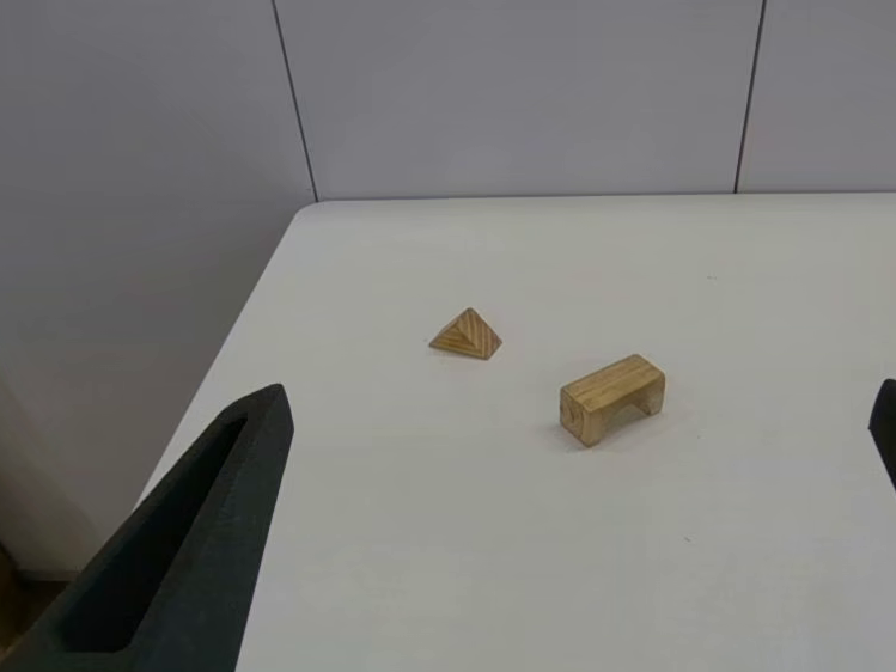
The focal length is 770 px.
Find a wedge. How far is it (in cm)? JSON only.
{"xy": [468, 336], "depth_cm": 54.1}
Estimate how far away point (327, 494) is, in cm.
44.5
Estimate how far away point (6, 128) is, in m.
0.71
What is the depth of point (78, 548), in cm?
115.1
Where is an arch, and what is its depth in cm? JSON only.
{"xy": [611, 399], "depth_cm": 46.0}
